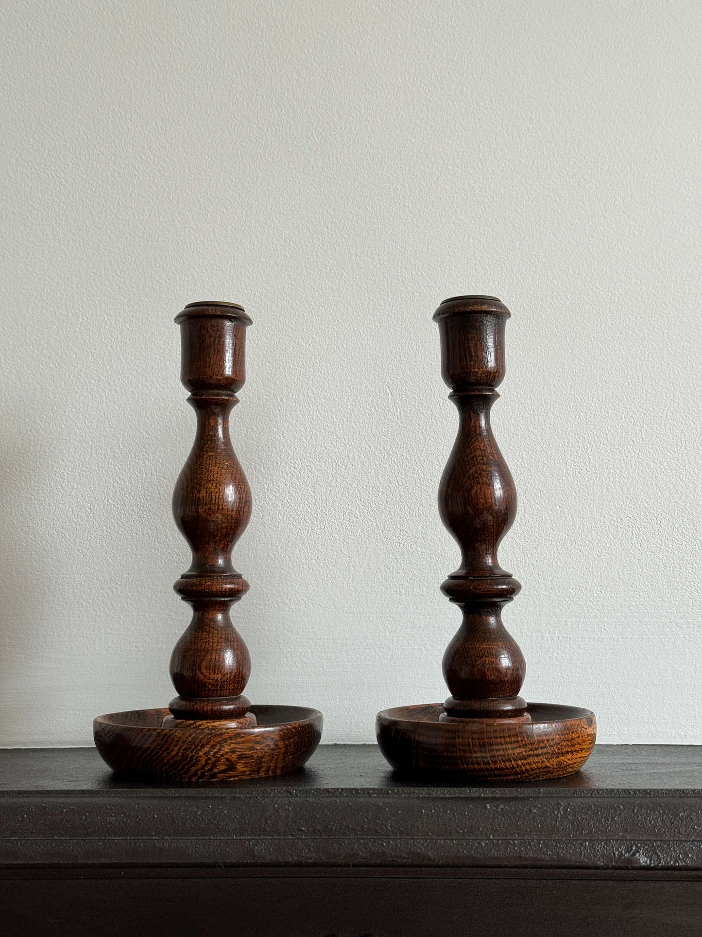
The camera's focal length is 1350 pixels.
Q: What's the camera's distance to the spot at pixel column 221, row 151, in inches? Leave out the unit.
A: 35.6
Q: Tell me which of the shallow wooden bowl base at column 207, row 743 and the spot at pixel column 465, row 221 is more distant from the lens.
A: spot at pixel column 465, row 221
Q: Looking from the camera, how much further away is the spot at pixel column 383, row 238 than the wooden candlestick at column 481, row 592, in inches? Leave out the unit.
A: 7.1
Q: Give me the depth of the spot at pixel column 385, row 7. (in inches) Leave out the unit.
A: 35.8
